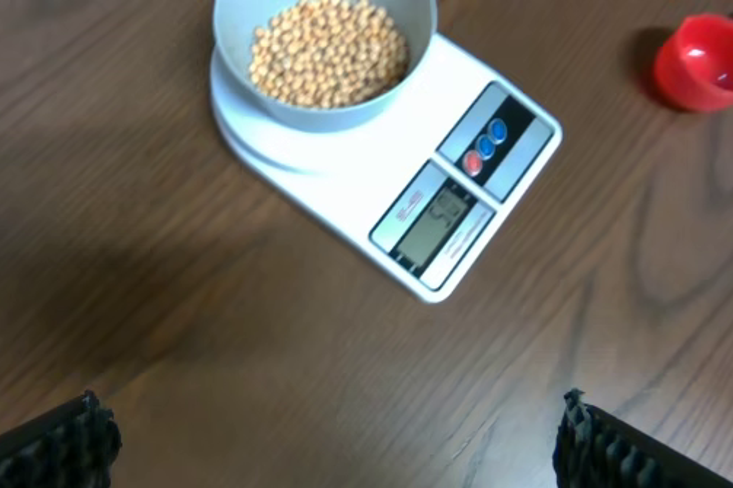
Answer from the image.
Question: is the gripper right of the scale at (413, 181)
A: Yes B: No
Answer: B: No

Question: Distance, please: fingertips to the scoop at (710, 66).
A: 40.0 centimeters B: 25.8 centimeters
Answer: A: 40.0 centimeters

Question: how should u move the fingers to reach the bowl at (334, 121) (side, height, depth)
A: left 0.2 centimeters, then down 2.8 centimeters, then forward 19.7 centimeters B: left 0.2 centimeters, then up 2.8 centimeters, then forward 19.7 centimeters
Answer: B: left 0.2 centimeters, then up 2.8 centimeters, then forward 19.7 centimeters

Question: How far ahead of your fingertips is the display, counting only the way the gripper faces?
A: 10.8 centimeters B: 20.9 centimeters
Answer: B: 20.9 centimeters

Question: Before grasping the display, should you move the gripper right?
A: Yes B: No
Answer: A: Yes

